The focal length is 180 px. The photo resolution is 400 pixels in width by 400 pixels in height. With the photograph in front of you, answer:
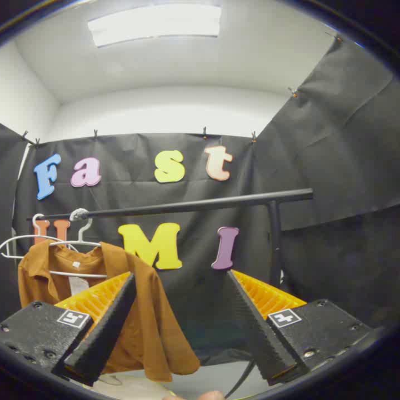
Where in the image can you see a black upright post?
[276, 239]

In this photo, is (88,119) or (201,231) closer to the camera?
(201,231)

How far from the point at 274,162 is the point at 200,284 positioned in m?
0.937

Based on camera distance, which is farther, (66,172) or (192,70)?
(192,70)

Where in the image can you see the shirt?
(145, 327)

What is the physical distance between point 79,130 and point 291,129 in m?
2.115

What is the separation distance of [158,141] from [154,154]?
0.451 feet

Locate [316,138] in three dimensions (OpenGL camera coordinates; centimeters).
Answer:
(55.1, 32.4, -64.7)

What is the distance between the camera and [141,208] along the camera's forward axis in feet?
0.979

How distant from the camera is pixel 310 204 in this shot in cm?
70.2

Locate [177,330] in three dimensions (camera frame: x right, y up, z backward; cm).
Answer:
(-5.0, -42.2, -37.6)

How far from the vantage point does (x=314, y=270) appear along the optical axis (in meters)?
0.604

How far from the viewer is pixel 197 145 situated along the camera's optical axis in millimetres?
1222

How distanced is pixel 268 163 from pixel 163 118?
1.305 m

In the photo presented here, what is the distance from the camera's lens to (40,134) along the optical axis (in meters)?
1.375

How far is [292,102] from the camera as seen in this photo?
79.0cm

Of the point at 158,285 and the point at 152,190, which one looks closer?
the point at 158,285

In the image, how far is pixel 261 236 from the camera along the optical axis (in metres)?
1.033

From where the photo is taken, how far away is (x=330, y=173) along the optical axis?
1.903 ft
